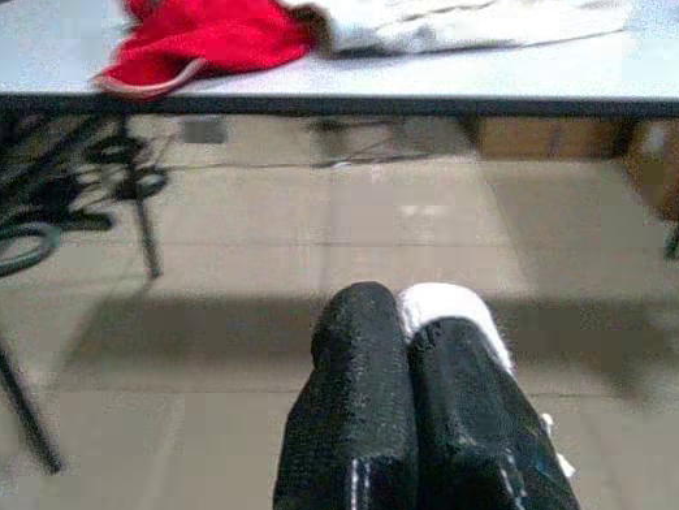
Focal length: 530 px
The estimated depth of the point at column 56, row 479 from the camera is 38.5 inches.
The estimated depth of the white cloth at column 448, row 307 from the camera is 3.3 inches.
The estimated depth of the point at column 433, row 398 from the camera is 2.5 inches.
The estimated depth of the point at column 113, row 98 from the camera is 20.3 inches.
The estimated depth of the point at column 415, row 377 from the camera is 2.8 inches.
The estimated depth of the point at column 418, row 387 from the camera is 2.7 inches.
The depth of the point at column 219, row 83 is 20.7 inches.
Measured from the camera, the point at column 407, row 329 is 3.2 inches away.
